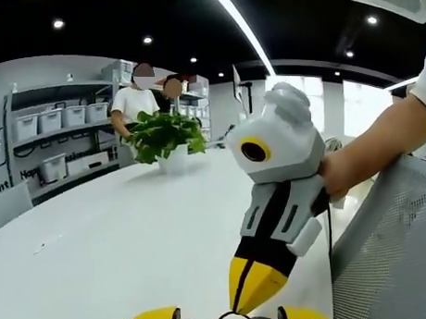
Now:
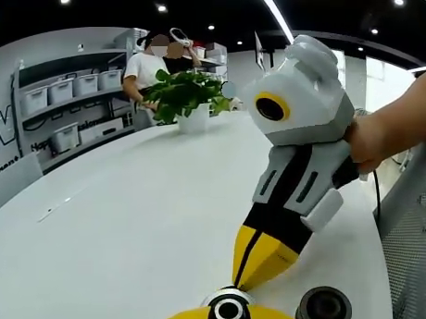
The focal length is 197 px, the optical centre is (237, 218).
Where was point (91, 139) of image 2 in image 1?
[78, 171]
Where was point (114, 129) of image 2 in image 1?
[100, 163]
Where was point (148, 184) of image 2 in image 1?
[129, 228]
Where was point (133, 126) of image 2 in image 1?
[118, 160]
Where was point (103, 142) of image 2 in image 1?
[90, 177]
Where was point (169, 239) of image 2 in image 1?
[146, 279]
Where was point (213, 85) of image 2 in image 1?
[190, 127]
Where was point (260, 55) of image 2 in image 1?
[239, 89]
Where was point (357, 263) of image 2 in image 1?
[301, 295]
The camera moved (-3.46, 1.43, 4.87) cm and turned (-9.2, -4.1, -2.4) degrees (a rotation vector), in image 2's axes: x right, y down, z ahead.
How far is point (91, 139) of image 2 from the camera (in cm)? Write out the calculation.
Same point in image 1: (78, 171)
Lens distortion: too large to triangulate
Depth by eye ≈ 166.3 cm
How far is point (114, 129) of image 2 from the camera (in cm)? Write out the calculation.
Same point in image 1: (100, 163)
Lens distortion: too large to triangulate
Depth by eye ≈ 189.5 cm
